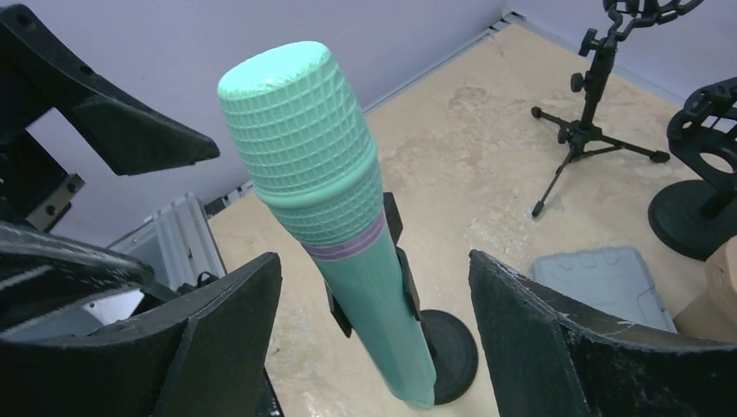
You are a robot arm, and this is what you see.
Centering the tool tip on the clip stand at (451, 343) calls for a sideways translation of 0.093 m right.
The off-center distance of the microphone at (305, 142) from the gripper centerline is 0.018 m left.
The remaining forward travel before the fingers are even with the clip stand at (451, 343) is 0.113 m.
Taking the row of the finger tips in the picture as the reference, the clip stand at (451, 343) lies below it.
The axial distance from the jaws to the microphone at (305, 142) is 0.008 m.
